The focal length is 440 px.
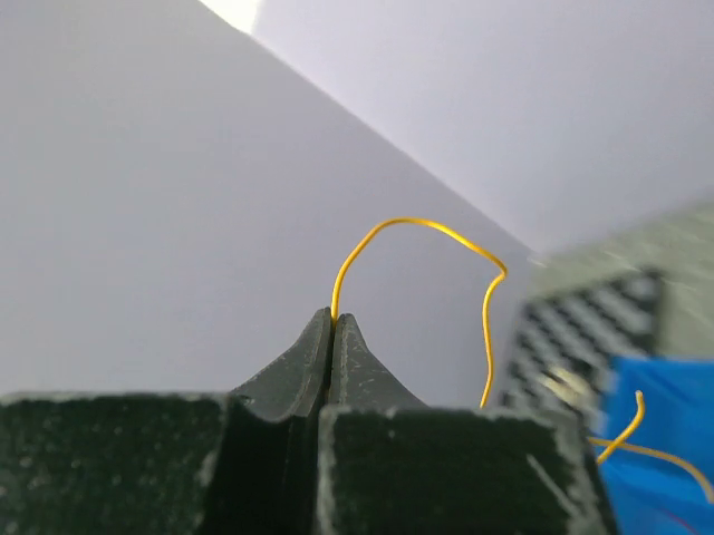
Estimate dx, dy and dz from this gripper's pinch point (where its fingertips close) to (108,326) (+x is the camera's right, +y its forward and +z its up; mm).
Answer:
(-364, 500, -66)

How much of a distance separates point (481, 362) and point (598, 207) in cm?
41.3

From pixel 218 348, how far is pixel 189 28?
62.3 centimetres

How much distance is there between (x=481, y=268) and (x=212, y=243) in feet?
1.99

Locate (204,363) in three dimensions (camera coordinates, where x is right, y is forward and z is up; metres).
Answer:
(-0.244, 0.705, -0.152)

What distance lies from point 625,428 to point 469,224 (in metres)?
0.58

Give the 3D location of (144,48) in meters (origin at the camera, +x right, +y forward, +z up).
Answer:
(-0.384, 0.787, 0.405)

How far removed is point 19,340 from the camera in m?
0.59

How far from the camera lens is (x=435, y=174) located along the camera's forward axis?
1.03m

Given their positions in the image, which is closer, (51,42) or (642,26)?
(642,26)

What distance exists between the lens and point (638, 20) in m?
0.62

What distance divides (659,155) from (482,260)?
0.40 meters

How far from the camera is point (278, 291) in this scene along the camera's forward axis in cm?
79.5

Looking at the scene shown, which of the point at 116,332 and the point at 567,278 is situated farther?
the point at 567,278

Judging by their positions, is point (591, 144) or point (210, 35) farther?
point (210, 35)

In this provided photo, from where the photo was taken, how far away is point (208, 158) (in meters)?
0.79

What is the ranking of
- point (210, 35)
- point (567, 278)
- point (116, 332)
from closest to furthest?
point (116, 332), point (210, 35), point (567, 278)

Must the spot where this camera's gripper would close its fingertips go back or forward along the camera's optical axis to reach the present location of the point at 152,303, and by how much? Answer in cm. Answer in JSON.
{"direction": "forward", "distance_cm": 53.9}

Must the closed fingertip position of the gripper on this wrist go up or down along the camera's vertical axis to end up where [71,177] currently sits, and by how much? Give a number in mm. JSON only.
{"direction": "up", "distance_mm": 162}

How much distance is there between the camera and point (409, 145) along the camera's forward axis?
0.99m

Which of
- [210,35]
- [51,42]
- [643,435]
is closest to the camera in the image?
[643,435]

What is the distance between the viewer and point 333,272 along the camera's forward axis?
0.86 metres

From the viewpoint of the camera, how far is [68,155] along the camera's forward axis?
26.66 inches

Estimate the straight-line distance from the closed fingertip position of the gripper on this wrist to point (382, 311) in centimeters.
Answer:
73.3

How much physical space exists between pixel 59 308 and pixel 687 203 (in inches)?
41.96

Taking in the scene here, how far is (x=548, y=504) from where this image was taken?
1.17 inches

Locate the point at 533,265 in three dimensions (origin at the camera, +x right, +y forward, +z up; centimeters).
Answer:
(44.2, 107.8, 1.1)
